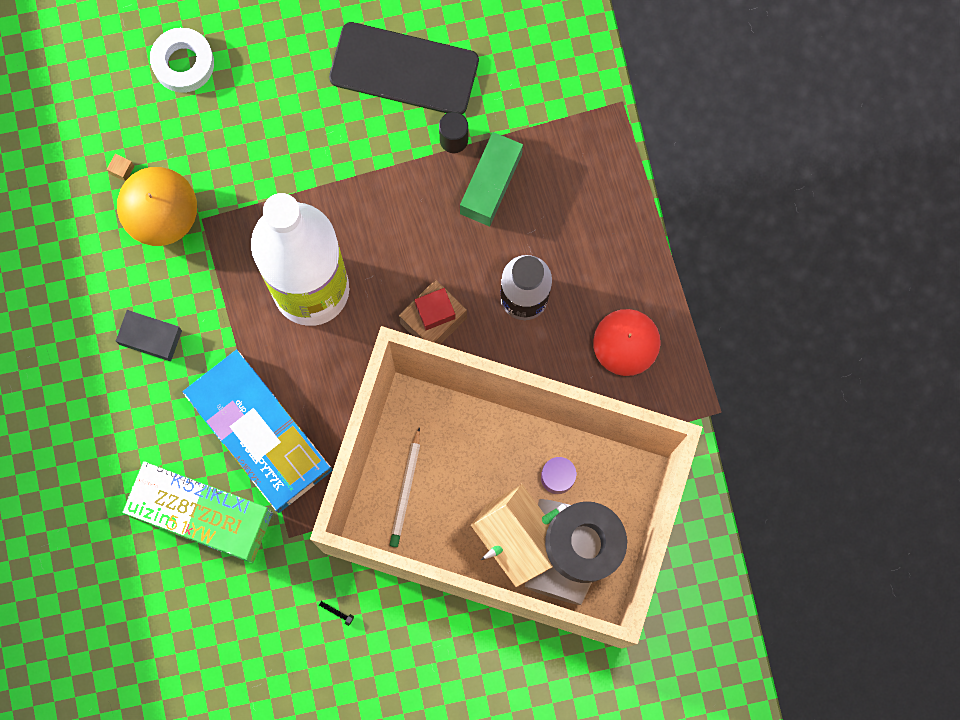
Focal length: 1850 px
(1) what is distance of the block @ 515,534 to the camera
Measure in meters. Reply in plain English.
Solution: The camera sees the block @ 515,534 at a depth of 1.67 meters.
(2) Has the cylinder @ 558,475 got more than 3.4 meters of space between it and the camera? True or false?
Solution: False
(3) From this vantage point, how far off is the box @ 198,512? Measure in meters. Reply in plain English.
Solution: From the lens, the box @ 198,512 is about 1.74 meters away.
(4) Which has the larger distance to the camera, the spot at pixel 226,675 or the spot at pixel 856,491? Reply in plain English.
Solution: Between the spot at pixel 226,675 and the spot at pixel 856,491, the greater distance from the camera belongs to the spot at pixel 856,491.
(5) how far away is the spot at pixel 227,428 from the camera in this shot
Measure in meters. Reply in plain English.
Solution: The estimated depth of the spot at pixel 227,428 from the camera is 1.78 meters.
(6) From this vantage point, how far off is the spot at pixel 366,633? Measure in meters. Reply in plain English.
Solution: The spot at pixel 366,633 has a depth from the camera of 1.78 meters.
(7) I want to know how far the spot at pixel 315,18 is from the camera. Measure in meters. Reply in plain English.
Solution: The camera sees the spot at pixel 315,18 at a depth of 1.88 meters.
